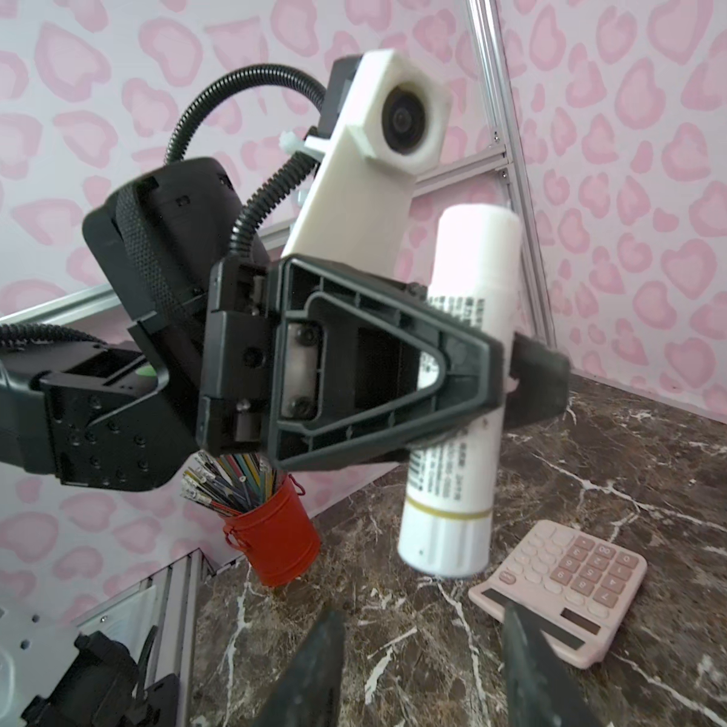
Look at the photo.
To retreat from the pink calculator near [566, 574], should a gripper at the image's centre head right or left in the picture? left
If a pointer landed on the pink calculator near [566, 574] when it was meant for the white glue stick near [445, 528], which direction would correct it, left or right? left
For which would a laser rangefinder at the camera measure a shorter light flight time: the white glue stick near [445, 528] or the pink calculator near [566, 574]? the white glue stick
